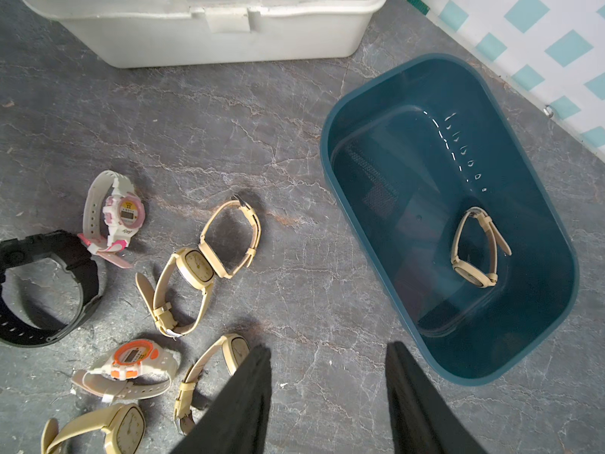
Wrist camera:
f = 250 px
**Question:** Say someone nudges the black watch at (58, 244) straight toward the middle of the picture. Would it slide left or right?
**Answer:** right

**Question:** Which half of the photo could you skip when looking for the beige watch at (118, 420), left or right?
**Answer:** right

